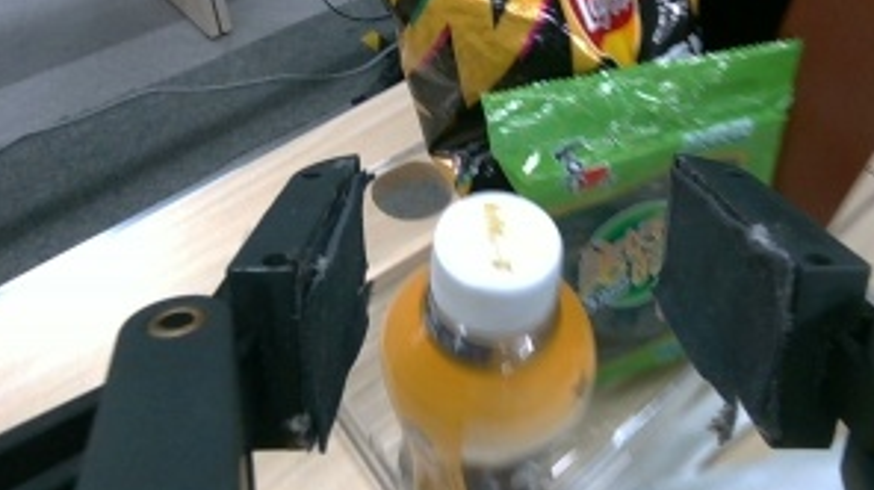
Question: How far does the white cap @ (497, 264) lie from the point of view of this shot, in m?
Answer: 0.143 m

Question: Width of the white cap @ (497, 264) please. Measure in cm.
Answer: 2.9 cm

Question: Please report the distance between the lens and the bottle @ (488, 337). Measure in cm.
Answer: 14.9 cm

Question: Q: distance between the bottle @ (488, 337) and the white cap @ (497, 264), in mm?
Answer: 20 mm

